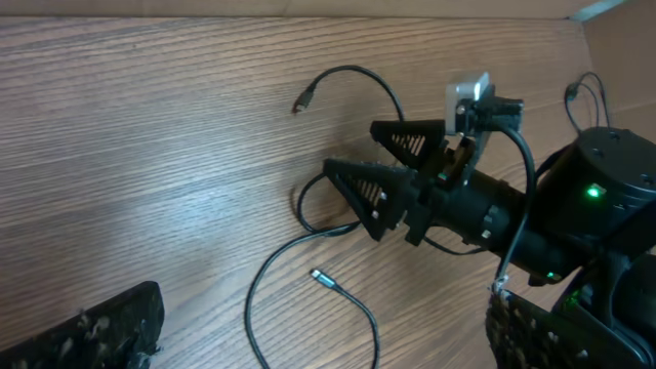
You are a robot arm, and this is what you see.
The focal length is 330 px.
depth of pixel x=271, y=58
37.0 cm, roughly.

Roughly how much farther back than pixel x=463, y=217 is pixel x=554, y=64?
That's about 39.3 cm.

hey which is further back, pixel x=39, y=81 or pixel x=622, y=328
It would be pixel x=39, y=81.

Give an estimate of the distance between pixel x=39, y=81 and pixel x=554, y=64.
roughly 80.7 cm

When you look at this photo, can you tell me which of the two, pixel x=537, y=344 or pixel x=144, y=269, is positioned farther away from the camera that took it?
That's pixel x=144, y=269.

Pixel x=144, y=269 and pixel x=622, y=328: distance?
Around 36.2 cm, point to point.

